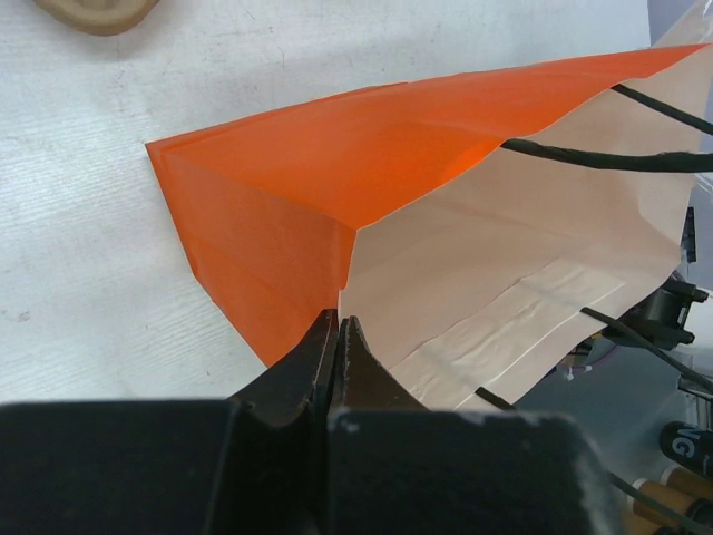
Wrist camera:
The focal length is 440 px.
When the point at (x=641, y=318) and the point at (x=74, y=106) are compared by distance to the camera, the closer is the point at (x=74, y=106).
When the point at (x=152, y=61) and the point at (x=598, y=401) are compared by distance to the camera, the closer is the point at (x=152, y=61).
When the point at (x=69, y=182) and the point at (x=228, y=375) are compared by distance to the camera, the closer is the point at (x=69, y=182).
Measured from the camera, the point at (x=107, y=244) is 13.4 inches away.
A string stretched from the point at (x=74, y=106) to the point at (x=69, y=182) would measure 2.2 inches.
